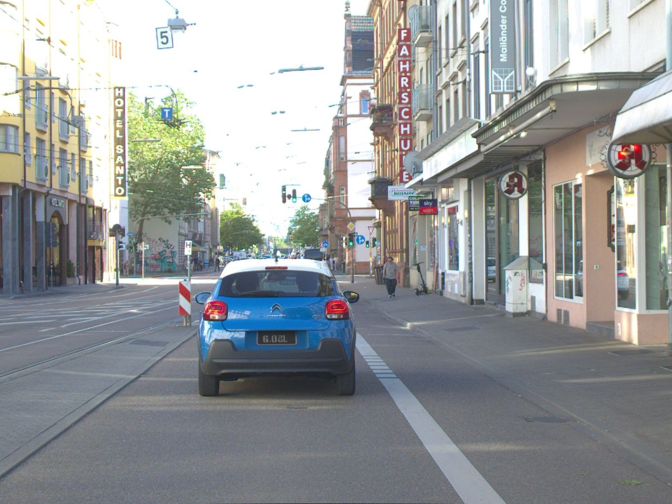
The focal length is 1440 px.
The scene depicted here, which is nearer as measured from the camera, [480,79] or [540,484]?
[540,484]

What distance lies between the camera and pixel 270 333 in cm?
1465

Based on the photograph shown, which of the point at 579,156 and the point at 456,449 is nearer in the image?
the point at 456,449

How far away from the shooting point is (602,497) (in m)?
9.07

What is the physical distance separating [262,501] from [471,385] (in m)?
8.52

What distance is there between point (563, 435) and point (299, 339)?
3.25m

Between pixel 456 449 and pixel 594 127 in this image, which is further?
pixel 594 127

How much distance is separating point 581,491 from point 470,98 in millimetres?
37696

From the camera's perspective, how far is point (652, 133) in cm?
1692

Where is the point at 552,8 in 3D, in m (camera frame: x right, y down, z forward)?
(4.50, -5.02, 29.88)

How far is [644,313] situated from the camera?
860 inches

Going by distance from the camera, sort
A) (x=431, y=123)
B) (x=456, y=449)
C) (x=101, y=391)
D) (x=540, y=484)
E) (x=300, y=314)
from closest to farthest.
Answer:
(x=540, y=484) < (x=456, y=449) < (x=300, y=314) < (x=101, y=391) < (x=431, y=123)

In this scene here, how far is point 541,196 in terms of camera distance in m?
31.9

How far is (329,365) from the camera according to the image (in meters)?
14.6

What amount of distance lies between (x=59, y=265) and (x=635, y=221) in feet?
180

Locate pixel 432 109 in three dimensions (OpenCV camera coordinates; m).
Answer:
(3.59, -5.26, 53.47)

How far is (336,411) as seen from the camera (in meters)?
14.2

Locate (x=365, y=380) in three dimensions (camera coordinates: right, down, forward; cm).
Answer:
(36, 157, 1773)

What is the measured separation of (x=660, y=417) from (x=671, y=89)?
525 cm

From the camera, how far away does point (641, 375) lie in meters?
17.2

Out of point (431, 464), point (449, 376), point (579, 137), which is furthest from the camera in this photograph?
point (579, 137)

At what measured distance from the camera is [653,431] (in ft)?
41.0

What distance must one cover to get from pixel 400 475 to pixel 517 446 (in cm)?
184
